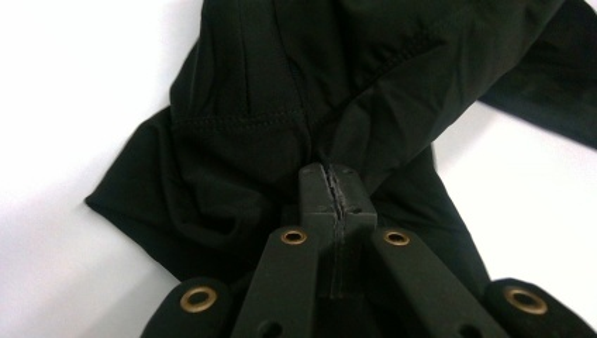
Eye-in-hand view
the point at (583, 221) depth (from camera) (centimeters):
16.5
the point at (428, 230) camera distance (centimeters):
12.9
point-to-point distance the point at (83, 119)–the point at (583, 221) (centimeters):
25.2
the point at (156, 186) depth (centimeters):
9.5
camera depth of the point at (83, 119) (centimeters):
12.4
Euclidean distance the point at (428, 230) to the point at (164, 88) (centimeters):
13.2
